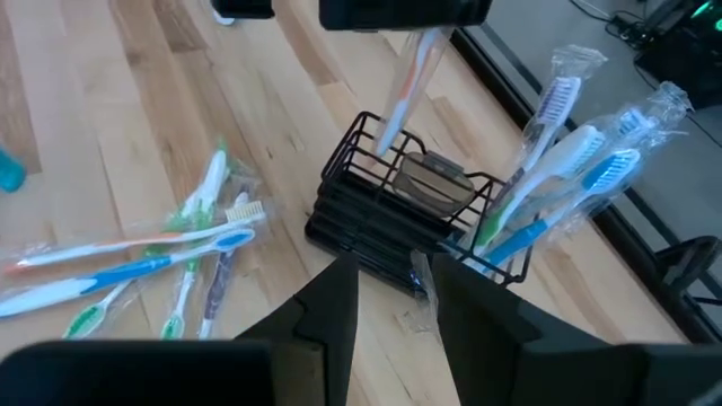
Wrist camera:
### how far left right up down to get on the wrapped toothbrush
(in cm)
Go 1.3 cm right and 4.7 cm up.

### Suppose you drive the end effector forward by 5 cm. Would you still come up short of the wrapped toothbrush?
yes

